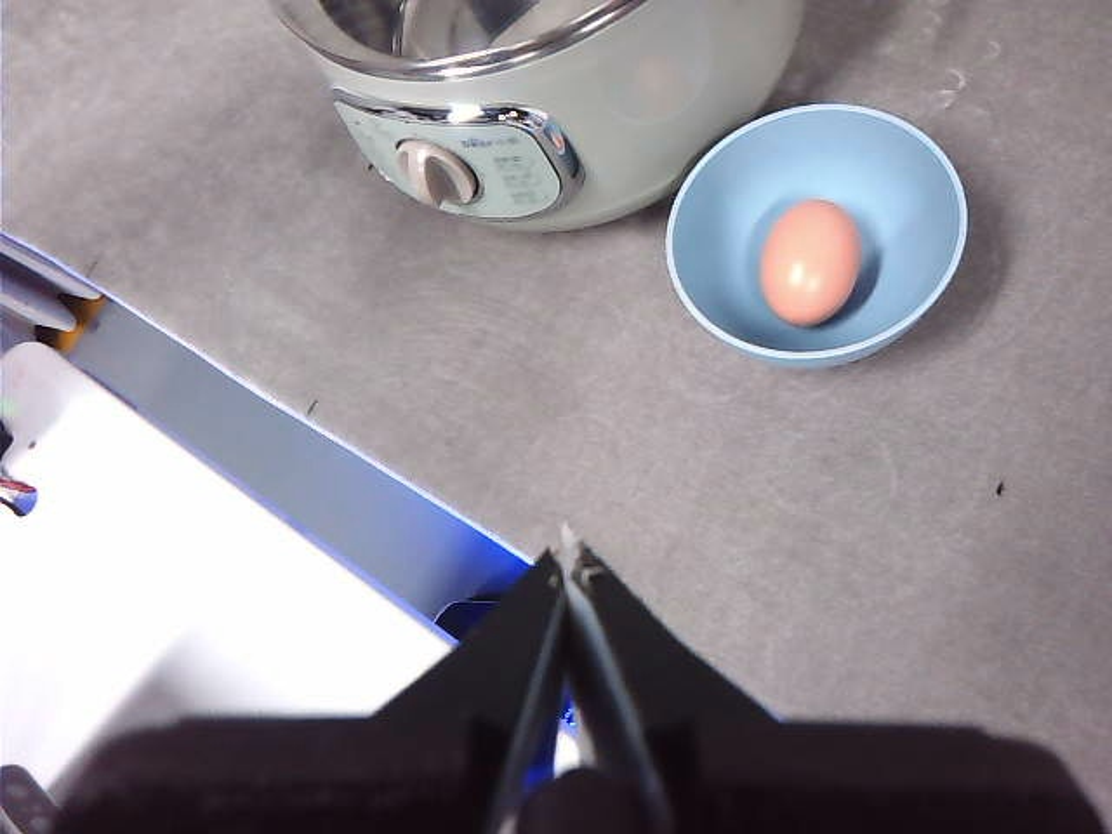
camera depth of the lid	40.4cm
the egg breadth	4.3cm
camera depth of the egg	34.5cm
